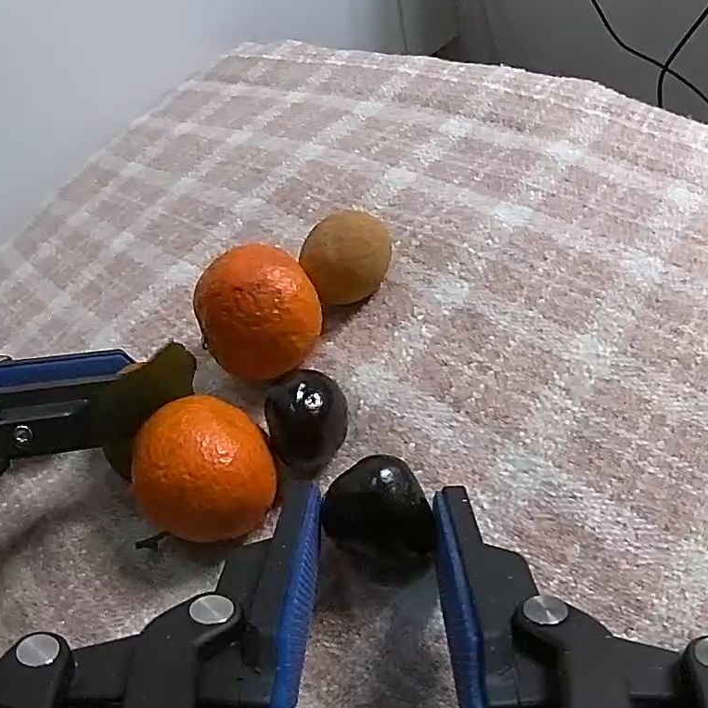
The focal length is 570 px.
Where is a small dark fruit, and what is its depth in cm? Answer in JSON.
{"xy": [380, 514], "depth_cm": 11.4}
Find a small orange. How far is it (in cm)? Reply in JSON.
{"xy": [204, 468], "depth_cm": 12.5}
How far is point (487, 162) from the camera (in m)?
0.202
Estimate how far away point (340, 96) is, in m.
0.260
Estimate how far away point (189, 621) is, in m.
0.073
